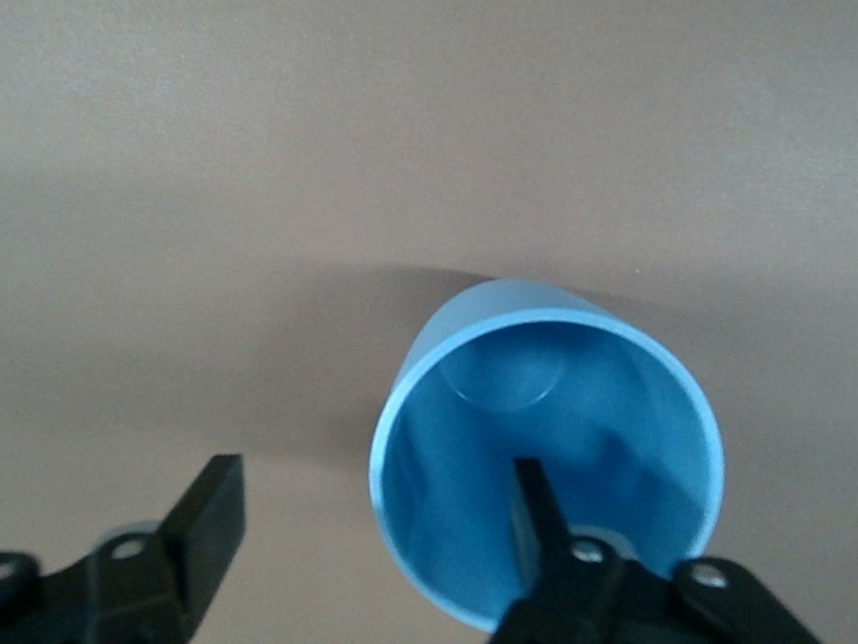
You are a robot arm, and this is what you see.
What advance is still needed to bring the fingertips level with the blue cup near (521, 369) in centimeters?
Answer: Approx. 8.1 cm.
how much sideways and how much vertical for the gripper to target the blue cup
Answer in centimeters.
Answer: 5.0 cm to the right and 0.7 cm up in the tool frame.
